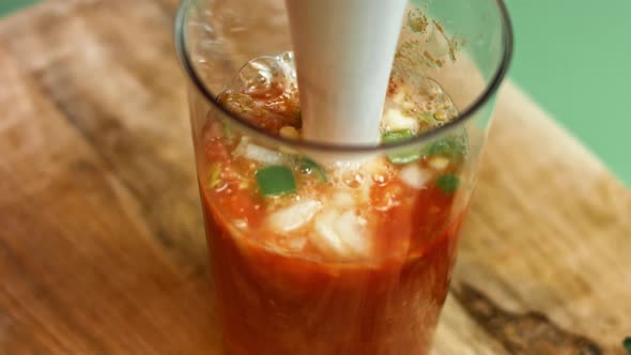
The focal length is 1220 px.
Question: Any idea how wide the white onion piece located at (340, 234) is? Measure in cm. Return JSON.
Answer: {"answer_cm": 1.4}

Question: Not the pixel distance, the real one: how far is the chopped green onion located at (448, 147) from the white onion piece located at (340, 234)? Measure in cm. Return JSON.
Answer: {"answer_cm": 4.3}

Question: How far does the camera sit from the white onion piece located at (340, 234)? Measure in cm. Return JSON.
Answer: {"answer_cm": 37.8}

